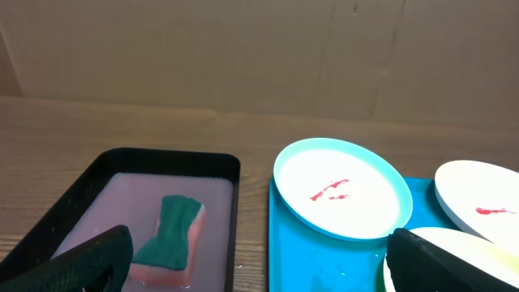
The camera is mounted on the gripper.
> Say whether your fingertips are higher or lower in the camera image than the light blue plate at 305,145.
Lower.
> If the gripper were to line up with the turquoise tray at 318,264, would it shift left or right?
Right.
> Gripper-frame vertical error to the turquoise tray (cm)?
15.6 cm down.
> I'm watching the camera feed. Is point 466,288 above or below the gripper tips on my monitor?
Below.
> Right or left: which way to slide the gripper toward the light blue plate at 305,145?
Right.
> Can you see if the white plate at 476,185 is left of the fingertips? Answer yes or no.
No.
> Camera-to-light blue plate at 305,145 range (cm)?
41.3 cm.
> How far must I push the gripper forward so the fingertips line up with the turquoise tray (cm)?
12.0 cm.
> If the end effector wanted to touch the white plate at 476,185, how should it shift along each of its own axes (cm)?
32.2 cm right, 15.0 cm down, 25.4 cm forward.
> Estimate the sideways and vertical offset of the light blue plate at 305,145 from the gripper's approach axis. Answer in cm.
7.0 cm right, 10.8 cm down.
